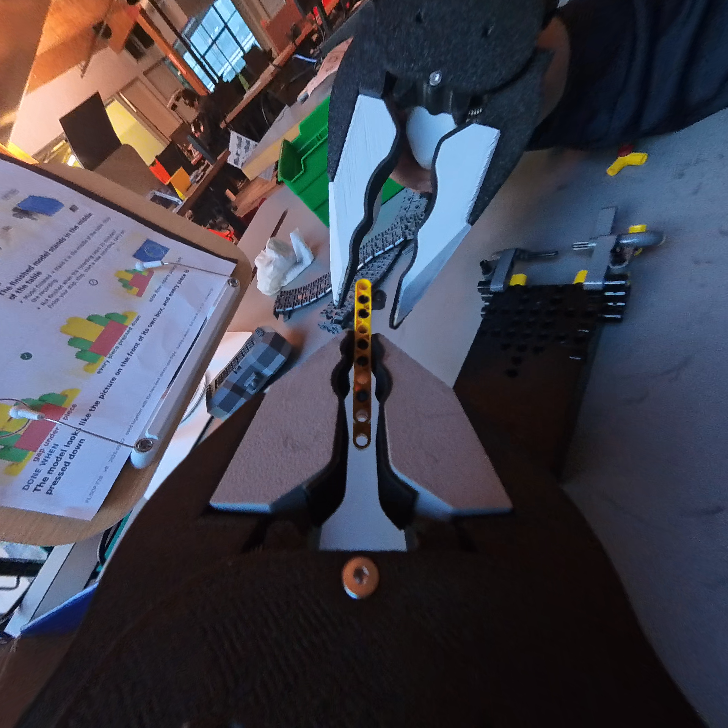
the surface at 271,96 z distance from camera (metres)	2.764
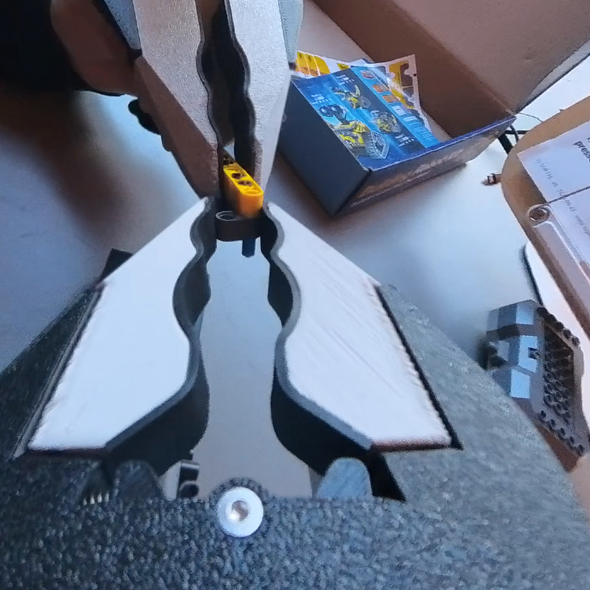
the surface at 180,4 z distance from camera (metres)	0.143
